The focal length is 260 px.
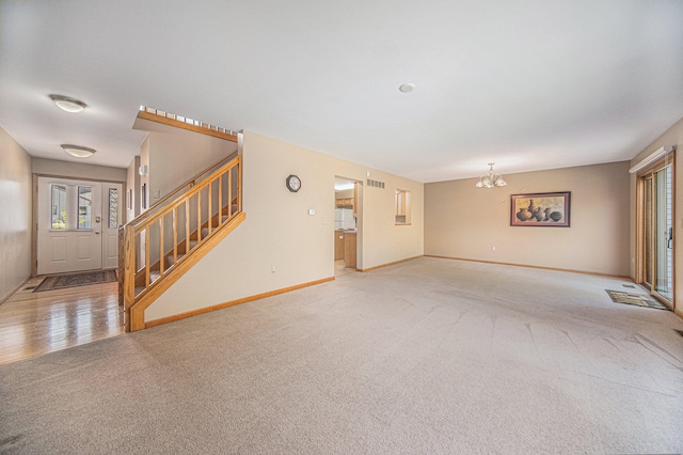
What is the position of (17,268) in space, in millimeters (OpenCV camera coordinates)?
(-5580, 708, 4430)

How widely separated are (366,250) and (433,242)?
3.45 metres

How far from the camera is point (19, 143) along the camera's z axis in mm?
4434

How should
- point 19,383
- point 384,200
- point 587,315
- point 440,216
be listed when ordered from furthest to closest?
1. point 440,216
2. point 384,200
3. point 587,315
4. point 19,383

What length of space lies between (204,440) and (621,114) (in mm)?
5266

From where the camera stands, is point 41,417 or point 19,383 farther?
point 19,383

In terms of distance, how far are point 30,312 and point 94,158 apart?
11.7 ft

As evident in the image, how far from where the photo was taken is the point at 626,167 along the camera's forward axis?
5621 millimetres

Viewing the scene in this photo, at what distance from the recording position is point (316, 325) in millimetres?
3051

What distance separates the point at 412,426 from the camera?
5.05ft

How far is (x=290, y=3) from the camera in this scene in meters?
1.59

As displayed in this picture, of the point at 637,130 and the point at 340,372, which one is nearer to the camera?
the point at 340,372

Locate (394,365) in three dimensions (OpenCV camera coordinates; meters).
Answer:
(0.45, 1.18, 2.19)

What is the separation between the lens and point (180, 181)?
4449 mm

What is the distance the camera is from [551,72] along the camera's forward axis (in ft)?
7.52

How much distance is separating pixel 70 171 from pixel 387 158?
23.0 feet

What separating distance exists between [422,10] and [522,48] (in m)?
0.95

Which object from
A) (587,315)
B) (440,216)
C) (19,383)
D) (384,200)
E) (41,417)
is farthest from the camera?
(440,216)

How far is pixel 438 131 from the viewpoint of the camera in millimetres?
3822

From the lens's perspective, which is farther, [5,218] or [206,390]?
[5,218]

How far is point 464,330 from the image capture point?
2.90 metres

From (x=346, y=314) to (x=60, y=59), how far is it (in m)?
3.73

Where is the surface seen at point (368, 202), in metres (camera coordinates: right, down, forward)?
(0.67, -0.61, 6.30)
